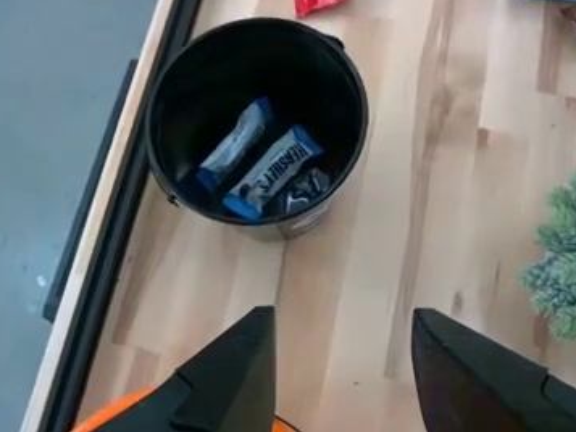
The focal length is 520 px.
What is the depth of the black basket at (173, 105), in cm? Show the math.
True size ≈ 16.4 cm
Edge pixels: (223, 221), (290, 21)
Size in pixels = sqrt((290 - 223)^2 + (221 - 21)^2) = 211 px
Depth = focal length * true size / size in pixels = 520 * 16.4 / 211 = 40.4 cm
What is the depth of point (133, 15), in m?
1.495
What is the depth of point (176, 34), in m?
0.477
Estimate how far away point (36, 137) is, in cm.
142.0
